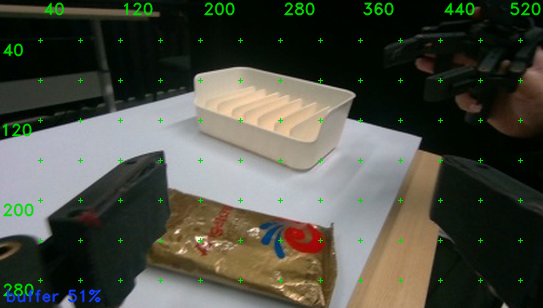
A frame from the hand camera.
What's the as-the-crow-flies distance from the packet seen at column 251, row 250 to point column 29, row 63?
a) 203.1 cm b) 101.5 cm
a
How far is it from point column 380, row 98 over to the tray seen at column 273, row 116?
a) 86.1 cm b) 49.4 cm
b
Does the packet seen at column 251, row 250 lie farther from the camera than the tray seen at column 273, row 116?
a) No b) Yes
a
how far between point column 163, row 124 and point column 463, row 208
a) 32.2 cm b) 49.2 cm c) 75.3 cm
b
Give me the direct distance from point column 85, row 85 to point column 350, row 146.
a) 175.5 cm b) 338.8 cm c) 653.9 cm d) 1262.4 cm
a
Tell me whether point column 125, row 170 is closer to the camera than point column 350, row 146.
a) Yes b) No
a
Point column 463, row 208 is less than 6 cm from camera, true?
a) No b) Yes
a
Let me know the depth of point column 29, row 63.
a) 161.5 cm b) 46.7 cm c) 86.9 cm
a
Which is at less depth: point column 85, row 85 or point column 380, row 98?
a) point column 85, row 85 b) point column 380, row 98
b
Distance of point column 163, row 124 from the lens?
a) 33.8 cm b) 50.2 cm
b
